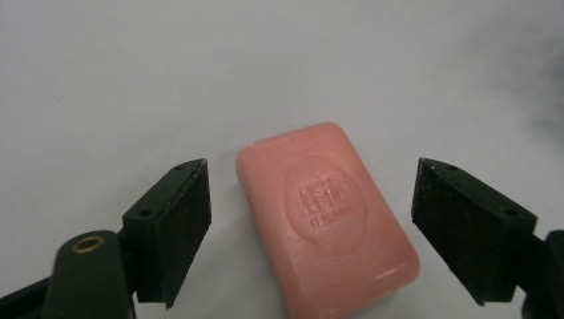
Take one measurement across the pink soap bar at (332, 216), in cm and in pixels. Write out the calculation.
Real size: about 5.2 cm
Endpoints: (264, 242), (384, 198)
Size in the image = sqrt((384 - 264)^2 + (242 - 198)^2) = 128 px
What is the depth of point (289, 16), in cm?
21.9
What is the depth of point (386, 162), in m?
0.160
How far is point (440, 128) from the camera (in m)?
0.175
